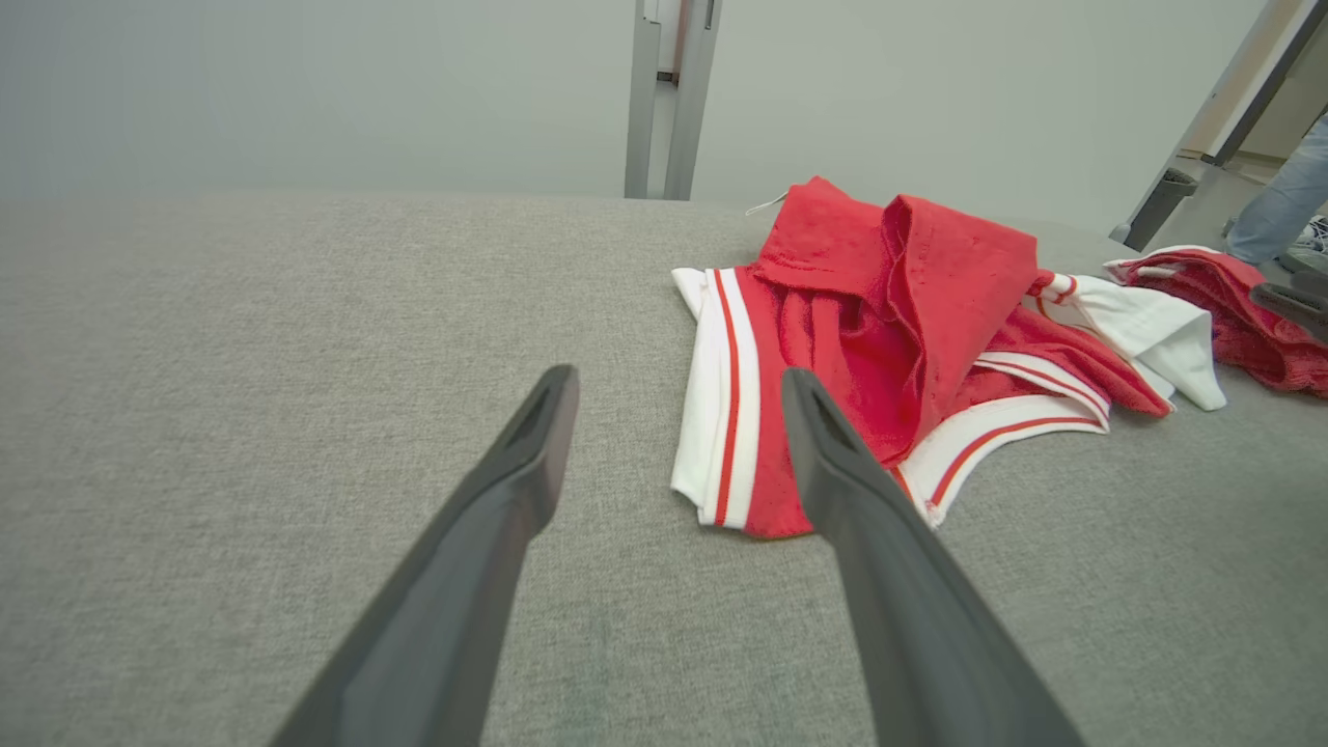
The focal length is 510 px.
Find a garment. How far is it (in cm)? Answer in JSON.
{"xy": [874, 299], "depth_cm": 24.3}
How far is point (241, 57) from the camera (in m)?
0.522
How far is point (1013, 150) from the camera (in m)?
0.825
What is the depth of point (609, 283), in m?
0.289
